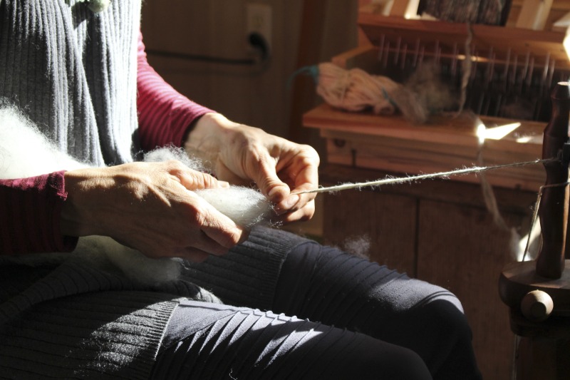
Given the dyed fiber bundle and the yarn thread at pixel (x=423, y=177), the farther one from the lens is the dyed fiber bundle.
Taking its longest dimension, the yarn thread at pixel (x=423, y=177) measures about 0.35 metres.
